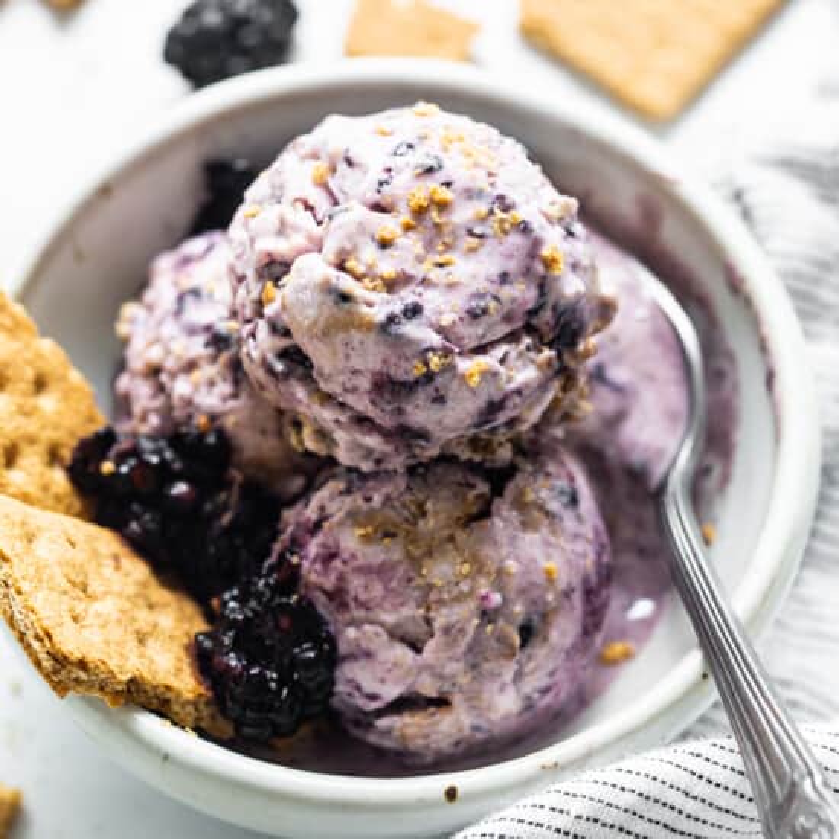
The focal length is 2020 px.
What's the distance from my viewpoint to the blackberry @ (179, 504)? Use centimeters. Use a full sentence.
The estimated depth of the blackberry @ (179, 504) from the camera is 31.4 centimeters.
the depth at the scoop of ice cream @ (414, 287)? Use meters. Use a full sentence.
The depth of the scoop of ice cream @ (414, 287) is 0.292 meters.
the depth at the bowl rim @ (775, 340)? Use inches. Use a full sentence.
The bowl rim @ (775, 340) lies at roughly 12.7 inches from the camera.
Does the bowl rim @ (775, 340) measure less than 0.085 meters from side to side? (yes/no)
No
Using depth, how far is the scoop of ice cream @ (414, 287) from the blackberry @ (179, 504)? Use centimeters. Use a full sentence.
The distance of the scoop of ice cream @ (414, 287) from the blackberry @ (179, 504) is about 5.3 centimeters.
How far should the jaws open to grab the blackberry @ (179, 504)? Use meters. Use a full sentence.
Width-wise, the blackberry @ (179, 504) comes in at 0.023 meters.
